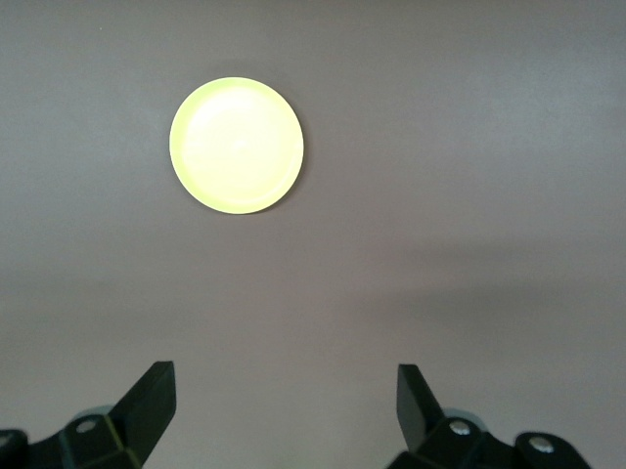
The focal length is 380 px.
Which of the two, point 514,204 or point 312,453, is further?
point 312,453

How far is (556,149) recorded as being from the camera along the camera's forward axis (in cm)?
53.9

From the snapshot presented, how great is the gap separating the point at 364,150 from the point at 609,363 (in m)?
0.51

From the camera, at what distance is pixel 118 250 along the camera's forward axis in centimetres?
56.1

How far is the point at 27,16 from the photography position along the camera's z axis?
0.51 meters

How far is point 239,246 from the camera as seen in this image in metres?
0.56

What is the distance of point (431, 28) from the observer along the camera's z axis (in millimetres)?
511

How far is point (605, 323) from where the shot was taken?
1.907ft

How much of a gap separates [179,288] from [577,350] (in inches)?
24.61

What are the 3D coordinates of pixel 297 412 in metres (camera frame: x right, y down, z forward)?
(-0.028, 0.285, 0.606)

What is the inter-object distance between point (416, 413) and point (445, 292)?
0.48m

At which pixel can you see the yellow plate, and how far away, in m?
(235, 145), 0.529 m

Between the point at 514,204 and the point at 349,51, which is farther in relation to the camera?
the point at 514,204

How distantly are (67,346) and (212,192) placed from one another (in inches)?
13.39

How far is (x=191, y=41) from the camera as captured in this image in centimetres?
51.3

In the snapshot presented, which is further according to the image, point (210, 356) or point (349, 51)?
point (210, 356)

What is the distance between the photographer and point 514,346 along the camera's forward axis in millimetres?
588

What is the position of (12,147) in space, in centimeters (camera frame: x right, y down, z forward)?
(-43.2, -12.7, 53.5)
